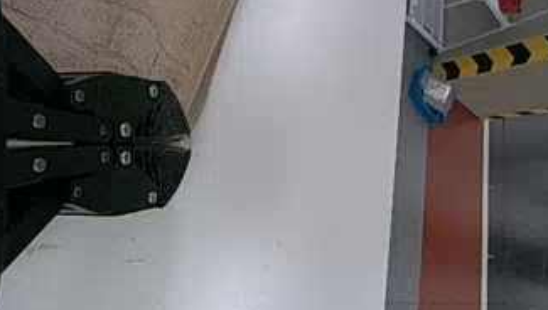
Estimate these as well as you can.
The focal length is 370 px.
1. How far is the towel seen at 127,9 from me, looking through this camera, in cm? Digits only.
23.9
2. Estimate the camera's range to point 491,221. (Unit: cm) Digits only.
260.1
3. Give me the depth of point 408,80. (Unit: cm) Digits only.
199.1
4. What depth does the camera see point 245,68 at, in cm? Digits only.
30.4
